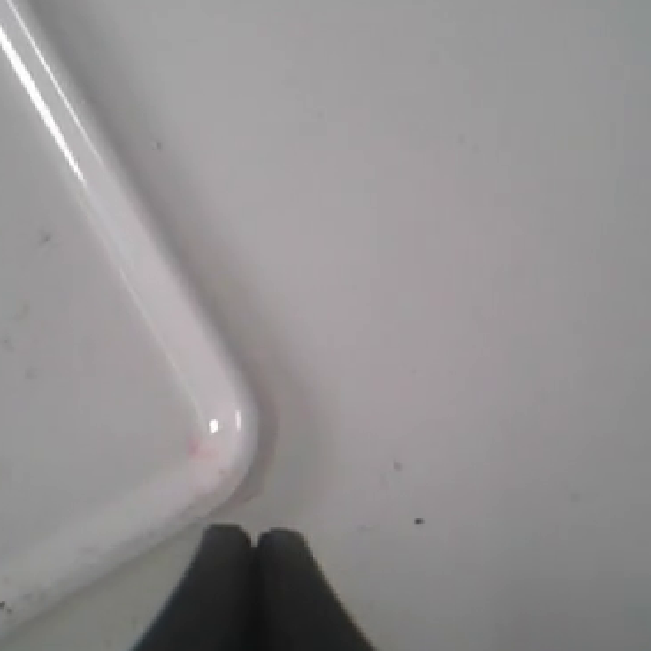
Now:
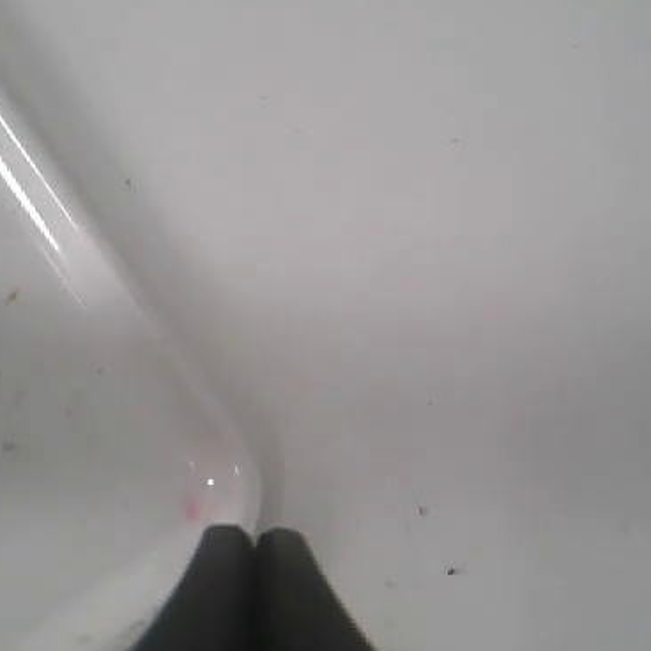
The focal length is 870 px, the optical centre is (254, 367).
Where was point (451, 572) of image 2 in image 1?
[418, 521]
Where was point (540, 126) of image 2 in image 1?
[537, 134]
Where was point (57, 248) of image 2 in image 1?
[90, 198]
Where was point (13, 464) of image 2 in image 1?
[34, 390]
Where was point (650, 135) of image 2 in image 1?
[635, 153]
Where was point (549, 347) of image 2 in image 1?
[526, 334]
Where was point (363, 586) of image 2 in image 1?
[341, 529]
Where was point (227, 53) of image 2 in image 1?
[259, 36]
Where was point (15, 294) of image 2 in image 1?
[49, 236]
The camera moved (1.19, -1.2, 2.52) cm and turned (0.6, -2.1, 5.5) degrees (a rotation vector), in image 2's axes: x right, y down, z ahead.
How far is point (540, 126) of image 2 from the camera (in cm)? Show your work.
Same point in image 1: (537, 134)
Lens distortion: small
Without the rotation = (537, 134) rotated by (-0.6, 2.1, -5.5) degrees = (548, 113)
Disparity in y = 113 - 126 = -13 px
Pixels from centre = 113 - 367 = -254 px
Depth = (focal length * move down - pixels from centre * move ahead) / disparity = (870 * (-1.2) - (-254) * 2.52) / (-13) = (-1044 - (-640.08)) / (-13) = -403.92 / (-13) = 31.1 cm
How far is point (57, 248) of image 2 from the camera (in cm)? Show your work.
Same point in image 1: (90, 198)
Lens distortion: small
Without the rotation = (90, 198) rotated by (-0.6, 2.1, -5.5) degrees = (108, 223)
Disparity in x = 108 - 57 = 51 px
Pixels from centre = 108 - 254 = -146 px
Depth = (focal length * move right - pixels from centre * move ahead) / disparity = (870 * 1.19 - (-146) * 2.52) / 51 = (1035.3 - (-367.92)) / 51 = 1403.22 / 51 = 27.5 cm
